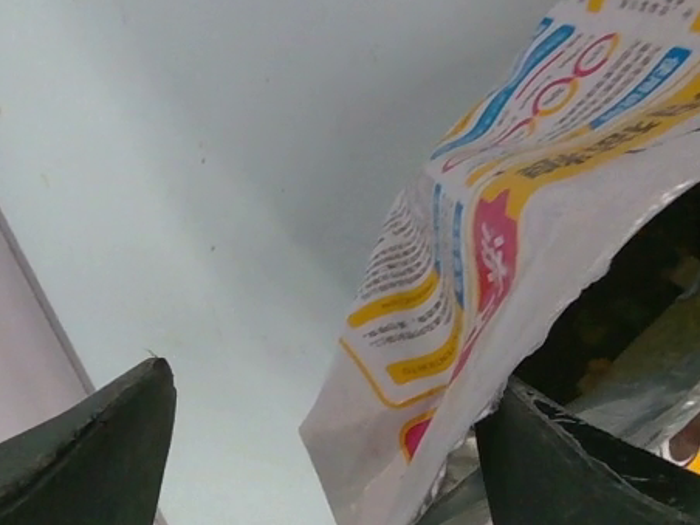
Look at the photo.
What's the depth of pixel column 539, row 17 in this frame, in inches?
14.9
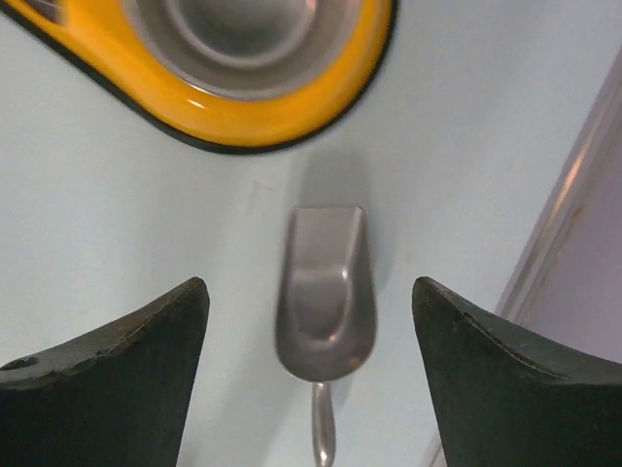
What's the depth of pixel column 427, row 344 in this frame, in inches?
5.1
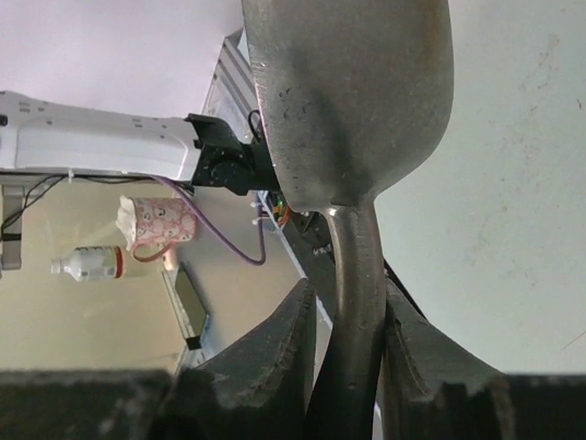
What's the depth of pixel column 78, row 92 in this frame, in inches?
32.2
